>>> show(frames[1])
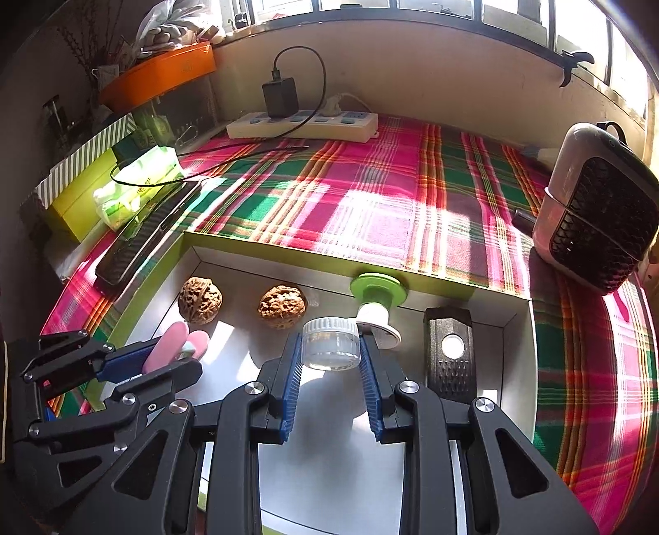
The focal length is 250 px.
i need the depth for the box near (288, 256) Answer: 152 millimetres
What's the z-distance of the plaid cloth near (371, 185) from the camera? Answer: 242 millimetres
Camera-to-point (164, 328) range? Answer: 158 millimetres
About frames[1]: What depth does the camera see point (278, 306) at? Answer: 137 millimetres
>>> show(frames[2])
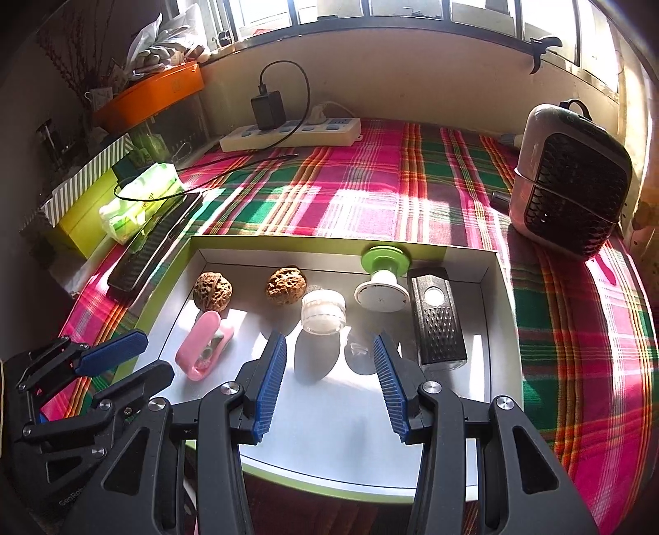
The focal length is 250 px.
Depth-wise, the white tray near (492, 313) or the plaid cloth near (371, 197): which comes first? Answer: the white tray
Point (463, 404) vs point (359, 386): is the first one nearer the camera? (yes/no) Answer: yes
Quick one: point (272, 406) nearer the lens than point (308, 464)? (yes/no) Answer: yes
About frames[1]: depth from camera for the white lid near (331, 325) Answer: 111 millimetres
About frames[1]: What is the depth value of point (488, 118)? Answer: 309 millimetres
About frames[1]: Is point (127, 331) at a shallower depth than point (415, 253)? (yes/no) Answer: yes
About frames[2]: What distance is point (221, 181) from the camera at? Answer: 329 millimetres
